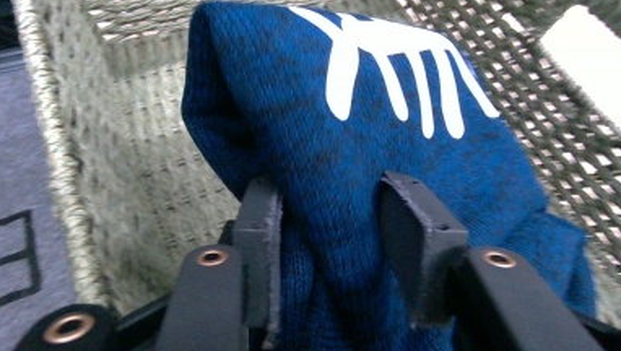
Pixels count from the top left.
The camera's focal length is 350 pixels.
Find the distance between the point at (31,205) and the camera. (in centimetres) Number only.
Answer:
101.4
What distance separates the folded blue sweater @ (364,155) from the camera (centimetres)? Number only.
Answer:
10.1
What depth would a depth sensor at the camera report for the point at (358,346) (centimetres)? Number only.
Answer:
8.9
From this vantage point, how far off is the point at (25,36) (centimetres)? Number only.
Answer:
11.9
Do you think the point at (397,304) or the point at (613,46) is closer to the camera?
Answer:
point at (397,304)
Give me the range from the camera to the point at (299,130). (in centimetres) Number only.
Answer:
9.1
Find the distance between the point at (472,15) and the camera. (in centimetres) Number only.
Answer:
26.1
